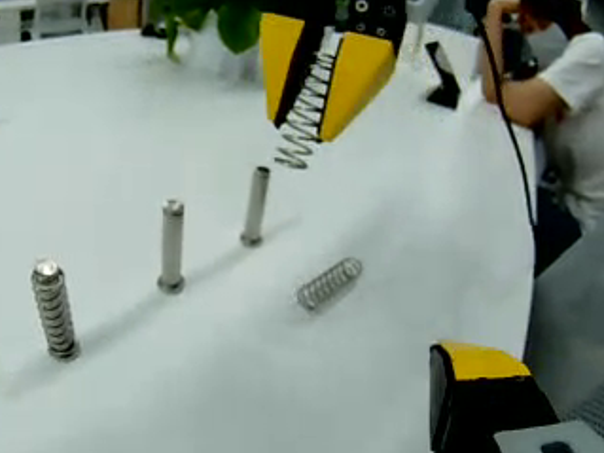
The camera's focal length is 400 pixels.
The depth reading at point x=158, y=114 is 0.48 m.
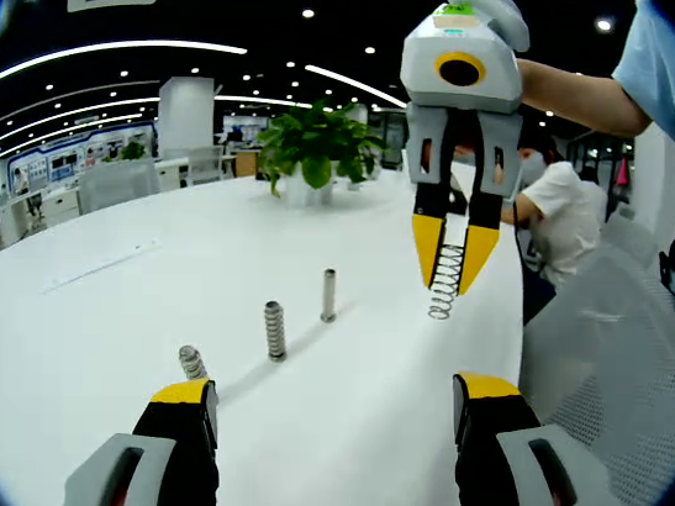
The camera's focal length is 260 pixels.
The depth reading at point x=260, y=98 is 5.32 m.
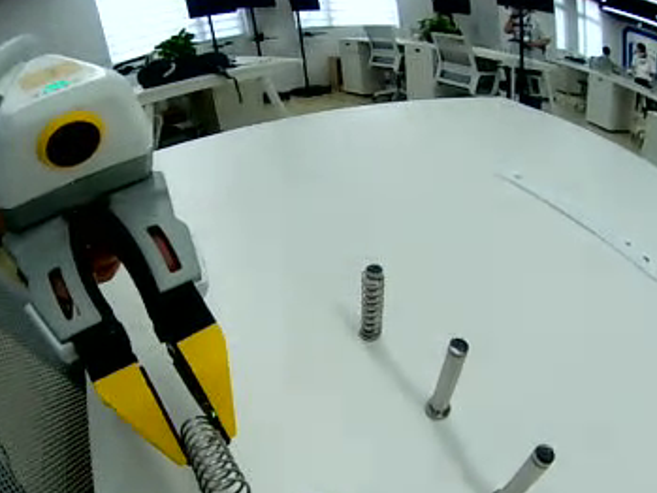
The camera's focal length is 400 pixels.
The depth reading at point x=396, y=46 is 3.68 m.
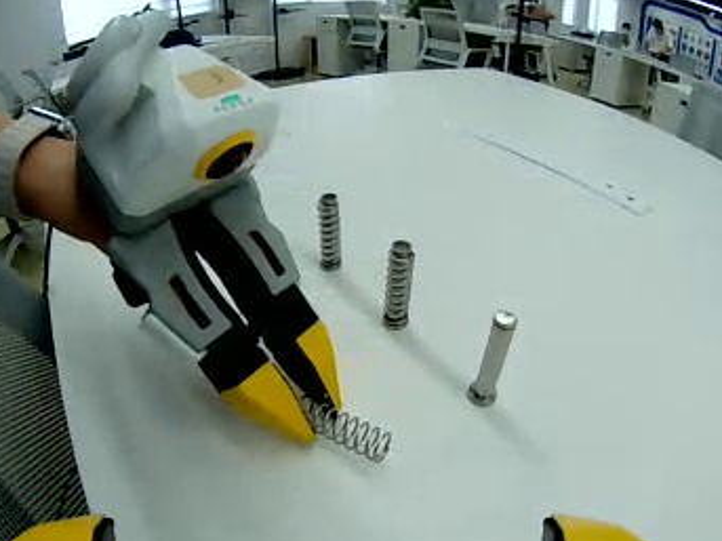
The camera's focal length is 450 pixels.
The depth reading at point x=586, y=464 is 0.20 m.
